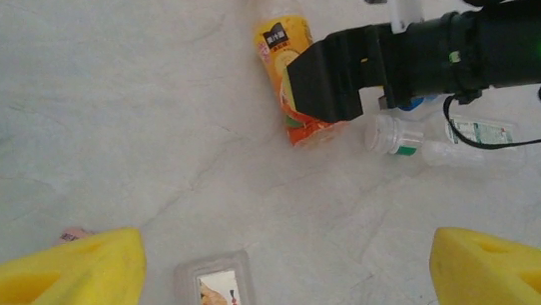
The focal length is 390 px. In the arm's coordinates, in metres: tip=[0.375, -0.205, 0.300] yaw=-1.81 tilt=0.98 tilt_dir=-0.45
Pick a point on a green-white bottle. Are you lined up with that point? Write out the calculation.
Green-white bottle: at (470, 143)
Spot straight below the gripper: (194, 290)
Gap right in the image ≈ 0.236 m
Gap up in the image ≈ 0.125 m
Image right, in the arm's axes = (cos(yaw), sin(yaw)) = (cos(-1.81), sin(-1.81)) = (-0.237, -0.972)
Image up, in the arm's axes = (-sin(yaw), cos(yaw)) = (0.972, -0.237)
Move = gap right · image right + gap up · image up = 0.236 · (-0.237, -0.972) + 0.125 · (0.972, -0.237) = (0.066, -0.259) m
Goal = tip + move = (0.375, -0.205) + (0.066, -0.259) = (0.441, -0.464) m
Length of the move = √(0.066² + (-0.259)²) = 0.267 m
Lined up (within 0.02 m)? 0.267 ≥ 0.02, so no
